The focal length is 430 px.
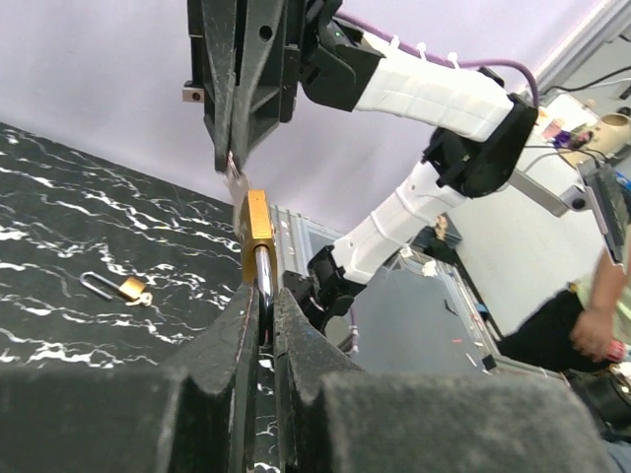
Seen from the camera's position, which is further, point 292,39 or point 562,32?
point 562,32

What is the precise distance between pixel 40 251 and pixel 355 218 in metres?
0.650

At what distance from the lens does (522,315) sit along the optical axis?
263.9 centimetres

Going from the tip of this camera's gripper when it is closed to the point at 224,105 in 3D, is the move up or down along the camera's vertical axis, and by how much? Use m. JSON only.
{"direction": "up", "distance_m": 0.092}

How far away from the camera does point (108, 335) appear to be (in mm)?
517

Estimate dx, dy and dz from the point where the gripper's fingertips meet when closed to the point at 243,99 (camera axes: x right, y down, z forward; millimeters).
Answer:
(-23, -96, 87)

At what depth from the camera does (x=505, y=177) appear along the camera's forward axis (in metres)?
0.530

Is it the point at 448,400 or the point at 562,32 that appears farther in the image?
the point at 562,32

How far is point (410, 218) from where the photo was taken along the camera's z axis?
57.9cm

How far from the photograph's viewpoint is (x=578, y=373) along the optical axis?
42.63 inches

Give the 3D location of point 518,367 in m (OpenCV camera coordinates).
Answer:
(0.448, 0.291, 0.990)

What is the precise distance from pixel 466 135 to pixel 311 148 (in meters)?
0.402

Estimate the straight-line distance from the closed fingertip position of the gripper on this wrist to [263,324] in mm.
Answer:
22

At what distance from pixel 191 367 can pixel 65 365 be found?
1.592 ft

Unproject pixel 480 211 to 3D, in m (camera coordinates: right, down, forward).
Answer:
(1.163, -0.178, 3.155)

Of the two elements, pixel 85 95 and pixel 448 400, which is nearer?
pixel 448 400

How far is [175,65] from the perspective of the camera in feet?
2.234

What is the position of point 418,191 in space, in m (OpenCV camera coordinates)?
(0.130, -0.057, 0.562)

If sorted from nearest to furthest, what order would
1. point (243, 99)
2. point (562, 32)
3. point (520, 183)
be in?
point (243, 99)
point (562, 32)
point (520, 183)

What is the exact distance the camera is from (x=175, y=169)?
80.2 cm

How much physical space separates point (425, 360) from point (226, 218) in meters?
0.475

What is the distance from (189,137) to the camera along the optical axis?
0.771 meters

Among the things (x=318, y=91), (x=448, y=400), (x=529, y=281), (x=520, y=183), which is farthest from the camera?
(x=529, y=281)

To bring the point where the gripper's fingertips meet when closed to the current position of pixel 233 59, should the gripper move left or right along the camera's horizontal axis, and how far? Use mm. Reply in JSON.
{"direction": "left", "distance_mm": 29}

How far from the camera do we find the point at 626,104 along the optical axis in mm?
2715

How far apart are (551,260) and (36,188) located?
2.689 meters

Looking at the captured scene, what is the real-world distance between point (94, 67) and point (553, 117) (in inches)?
123.87
